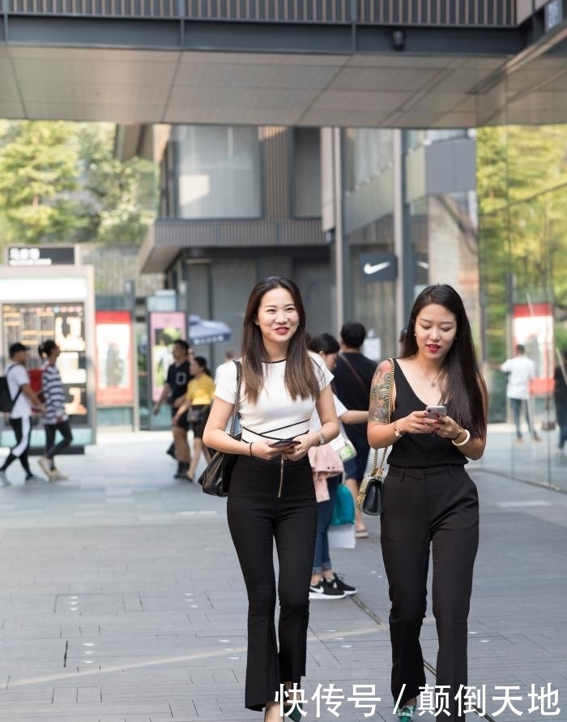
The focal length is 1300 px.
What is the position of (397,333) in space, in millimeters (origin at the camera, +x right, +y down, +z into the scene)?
(2249, -544, 25688)

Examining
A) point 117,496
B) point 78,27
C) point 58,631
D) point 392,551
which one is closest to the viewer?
point 392,551

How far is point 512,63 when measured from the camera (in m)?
14.1

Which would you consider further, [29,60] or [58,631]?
[29,60]

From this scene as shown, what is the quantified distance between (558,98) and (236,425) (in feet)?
31.6

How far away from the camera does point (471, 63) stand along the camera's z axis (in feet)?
45.9

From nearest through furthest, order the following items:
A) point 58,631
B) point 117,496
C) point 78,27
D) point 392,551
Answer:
point 392,551 < point 58,631 < point 78,27 < point 117,496

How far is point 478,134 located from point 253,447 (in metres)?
12.5

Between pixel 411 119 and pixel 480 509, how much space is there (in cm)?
612

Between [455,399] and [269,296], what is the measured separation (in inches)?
32.7

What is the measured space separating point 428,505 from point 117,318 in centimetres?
2374

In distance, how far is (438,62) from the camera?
45.2 ft

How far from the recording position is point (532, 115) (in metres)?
14.7

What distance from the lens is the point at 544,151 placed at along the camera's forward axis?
14312 millimetres

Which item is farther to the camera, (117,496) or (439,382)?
(117,496)

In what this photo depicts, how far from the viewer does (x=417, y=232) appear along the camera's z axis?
79.0 ft

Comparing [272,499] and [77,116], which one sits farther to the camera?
[77,116]

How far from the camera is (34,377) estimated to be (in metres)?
19.4

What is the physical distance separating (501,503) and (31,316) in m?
11.0

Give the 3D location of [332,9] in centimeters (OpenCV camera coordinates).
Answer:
(49, -351, 1298)

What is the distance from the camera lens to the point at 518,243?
50.7ft

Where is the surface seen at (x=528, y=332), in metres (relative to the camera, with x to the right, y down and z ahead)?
(2.84, -0.33, 15.05)

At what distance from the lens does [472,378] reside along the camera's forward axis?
16.6ft
